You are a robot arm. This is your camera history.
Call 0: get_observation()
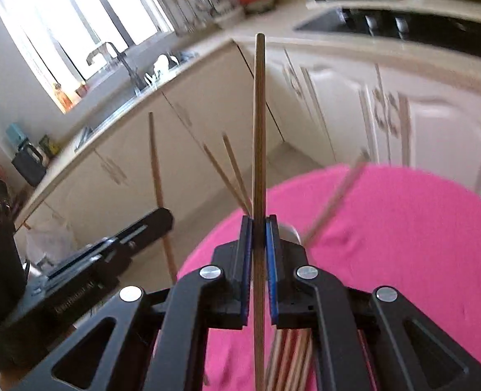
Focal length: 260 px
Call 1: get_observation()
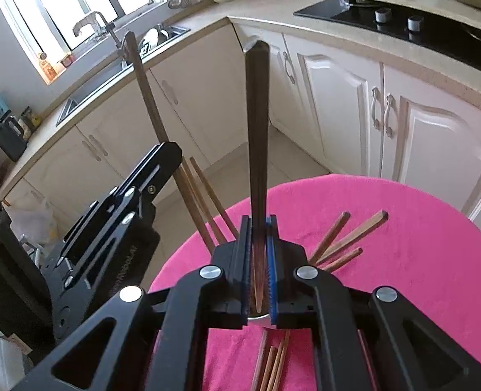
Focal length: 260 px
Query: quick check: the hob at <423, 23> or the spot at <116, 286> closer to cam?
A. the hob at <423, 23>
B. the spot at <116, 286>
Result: B
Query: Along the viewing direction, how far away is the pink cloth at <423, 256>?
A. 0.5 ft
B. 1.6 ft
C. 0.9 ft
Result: C
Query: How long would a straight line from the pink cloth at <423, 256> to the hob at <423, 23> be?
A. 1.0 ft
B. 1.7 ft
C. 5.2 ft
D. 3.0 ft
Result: B
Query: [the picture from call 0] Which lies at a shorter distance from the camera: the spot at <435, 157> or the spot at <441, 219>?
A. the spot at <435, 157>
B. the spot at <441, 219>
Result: B
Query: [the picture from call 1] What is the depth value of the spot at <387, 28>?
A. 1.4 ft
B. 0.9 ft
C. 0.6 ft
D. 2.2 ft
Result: A
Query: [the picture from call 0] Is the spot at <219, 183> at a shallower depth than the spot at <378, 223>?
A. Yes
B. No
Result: B
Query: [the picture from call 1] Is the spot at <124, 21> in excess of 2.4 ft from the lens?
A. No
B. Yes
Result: B
